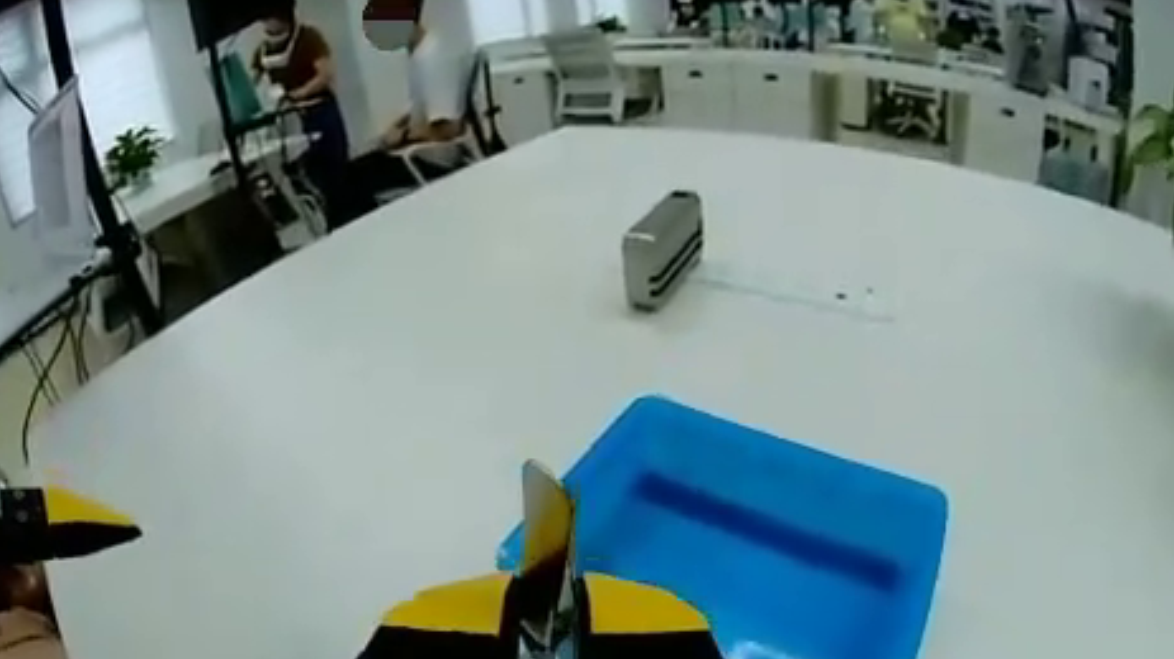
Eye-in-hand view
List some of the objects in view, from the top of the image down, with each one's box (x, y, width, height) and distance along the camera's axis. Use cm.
office chair: [543, 28, 83, 96], 254.9 cm
white cabinet: [662, 53, 73, 76], 228.4 cm
white cabinet: [733, 53, 81, 86], 209.3 cm
white cabinet: [492, 71, 61, 73], 288.2 cm
green potted plant: [104, 127, 61, 66], 210.3 cm
gray metal box: [621, 190, 81, 122], 41.8 cm

